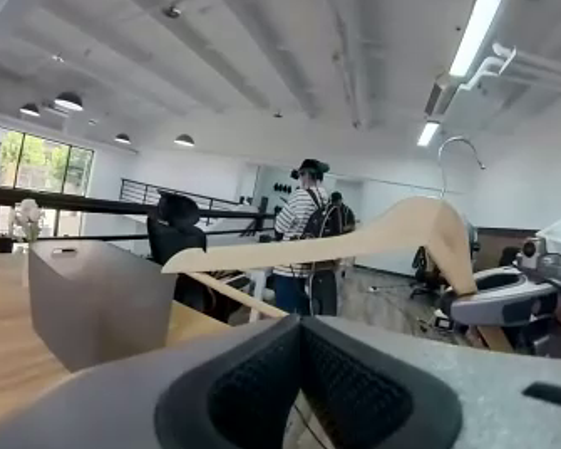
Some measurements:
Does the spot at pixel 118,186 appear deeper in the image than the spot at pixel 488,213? Yes
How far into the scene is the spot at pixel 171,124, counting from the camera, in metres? 6.36 m
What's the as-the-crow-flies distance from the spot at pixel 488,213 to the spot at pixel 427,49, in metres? 3.29 m
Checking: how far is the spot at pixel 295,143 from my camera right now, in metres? 5.82 m
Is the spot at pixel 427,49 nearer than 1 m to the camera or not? No
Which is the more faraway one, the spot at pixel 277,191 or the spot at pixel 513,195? The spot at pixel 277,191
